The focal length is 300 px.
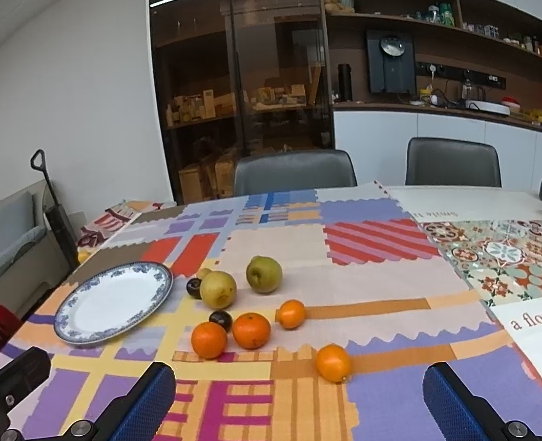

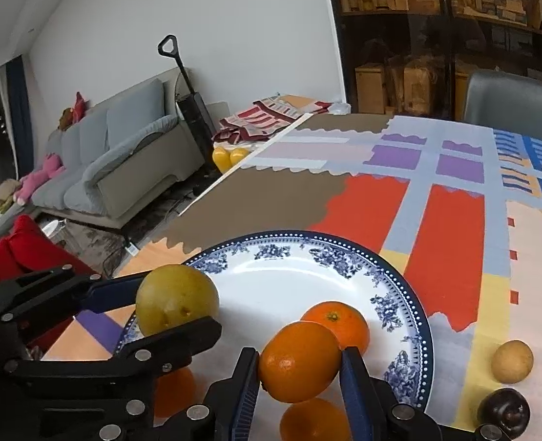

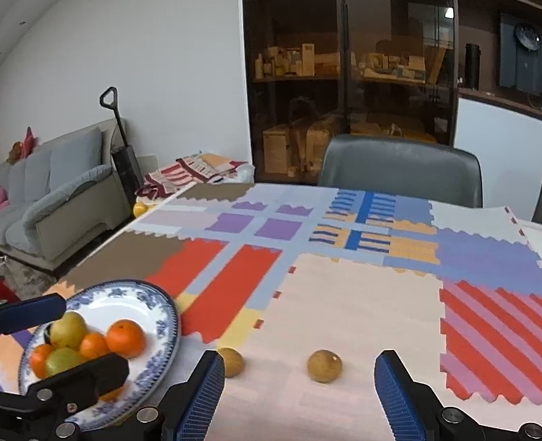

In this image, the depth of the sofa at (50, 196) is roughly 57.9 inches.
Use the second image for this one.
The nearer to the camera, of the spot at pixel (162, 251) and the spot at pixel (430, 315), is the spot at pixel (430, 315).
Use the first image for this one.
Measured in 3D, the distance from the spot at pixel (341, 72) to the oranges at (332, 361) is 59.3 inches.
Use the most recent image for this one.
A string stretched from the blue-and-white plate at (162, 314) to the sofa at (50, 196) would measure 67.4 inches.
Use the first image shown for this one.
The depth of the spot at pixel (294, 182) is 35.6 inches.
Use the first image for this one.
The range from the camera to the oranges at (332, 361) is 9.6 inches.
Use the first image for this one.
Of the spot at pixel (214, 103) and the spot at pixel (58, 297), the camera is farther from the spot at pixel (214, 103).
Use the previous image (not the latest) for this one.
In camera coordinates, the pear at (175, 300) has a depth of 5.7 inches.
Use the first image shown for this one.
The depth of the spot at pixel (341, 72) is 55.5 inches.
